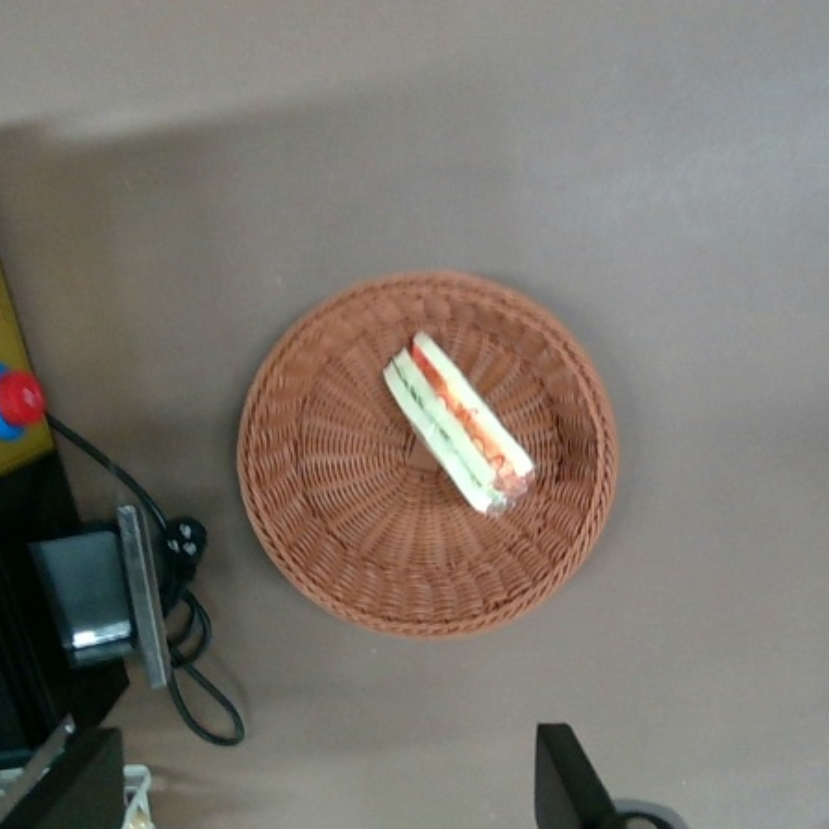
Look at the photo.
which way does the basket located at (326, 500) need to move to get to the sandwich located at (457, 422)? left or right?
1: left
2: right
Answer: 2
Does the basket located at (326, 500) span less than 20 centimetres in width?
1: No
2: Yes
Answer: 1
